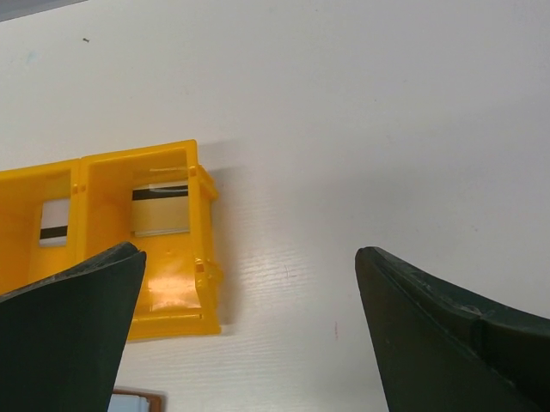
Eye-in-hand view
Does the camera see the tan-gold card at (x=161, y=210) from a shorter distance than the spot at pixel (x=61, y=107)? yep
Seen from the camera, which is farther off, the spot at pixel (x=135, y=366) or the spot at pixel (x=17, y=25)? spot at pixel (x=17, y=25)
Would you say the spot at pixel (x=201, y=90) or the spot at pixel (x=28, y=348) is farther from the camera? spot at pixel (x=201, y=90)
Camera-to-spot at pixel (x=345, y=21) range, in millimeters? 456
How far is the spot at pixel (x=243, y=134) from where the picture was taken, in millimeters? 431
